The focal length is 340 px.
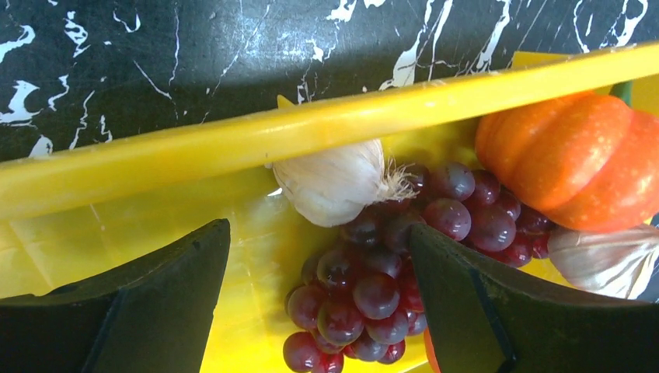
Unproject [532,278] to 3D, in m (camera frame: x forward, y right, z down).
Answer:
(0.088, 0.055, 0.023)

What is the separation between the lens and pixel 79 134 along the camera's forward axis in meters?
0.125

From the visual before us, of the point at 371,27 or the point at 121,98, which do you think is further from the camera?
the point at 371,27

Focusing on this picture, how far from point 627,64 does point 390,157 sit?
0.322 feet

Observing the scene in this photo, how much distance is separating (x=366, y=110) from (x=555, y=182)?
0.098m

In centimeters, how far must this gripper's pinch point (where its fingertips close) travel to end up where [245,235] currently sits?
4.0

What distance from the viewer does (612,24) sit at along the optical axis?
0.647ft

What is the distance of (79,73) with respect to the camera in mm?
118

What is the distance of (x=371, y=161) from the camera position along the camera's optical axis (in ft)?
0.400

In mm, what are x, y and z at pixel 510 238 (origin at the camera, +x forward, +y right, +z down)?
(152, 85, 22)

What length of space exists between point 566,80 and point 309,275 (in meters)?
0.137

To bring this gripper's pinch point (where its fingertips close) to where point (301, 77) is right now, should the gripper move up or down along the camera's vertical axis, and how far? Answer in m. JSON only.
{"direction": "up", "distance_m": 0.067}

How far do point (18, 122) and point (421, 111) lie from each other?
0.453 feet

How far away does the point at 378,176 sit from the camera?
0.416 ft

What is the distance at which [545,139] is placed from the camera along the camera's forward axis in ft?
0.454

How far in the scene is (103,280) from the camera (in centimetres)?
8.2

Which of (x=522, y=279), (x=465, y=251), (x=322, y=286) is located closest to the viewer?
(x=522, y=279)

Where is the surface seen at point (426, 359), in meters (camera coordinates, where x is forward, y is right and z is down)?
(0.259, 0.080, 0.132)

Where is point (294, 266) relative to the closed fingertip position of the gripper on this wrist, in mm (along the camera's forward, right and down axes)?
(34, -14, 24)

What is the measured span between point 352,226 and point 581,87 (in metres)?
0.101

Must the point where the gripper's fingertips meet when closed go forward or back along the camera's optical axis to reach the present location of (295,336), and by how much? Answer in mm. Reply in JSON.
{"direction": "forward", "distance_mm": 26}

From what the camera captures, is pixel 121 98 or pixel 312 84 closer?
pixel 121 98

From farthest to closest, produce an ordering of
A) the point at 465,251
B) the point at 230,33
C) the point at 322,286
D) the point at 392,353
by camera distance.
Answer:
the point at 392,353 > the point at 322,286 > the point at 230,33 > the point at 465,251

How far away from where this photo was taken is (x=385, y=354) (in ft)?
0.575

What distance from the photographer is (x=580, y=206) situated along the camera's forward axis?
139mm

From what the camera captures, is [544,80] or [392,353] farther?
[392,353]
